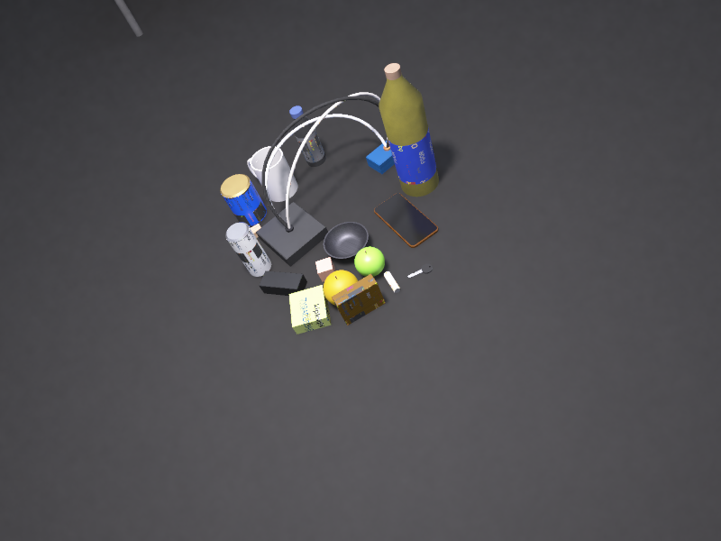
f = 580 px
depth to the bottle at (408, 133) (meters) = 1.16
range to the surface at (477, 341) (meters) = 1.06
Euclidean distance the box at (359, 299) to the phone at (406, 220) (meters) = 0.25
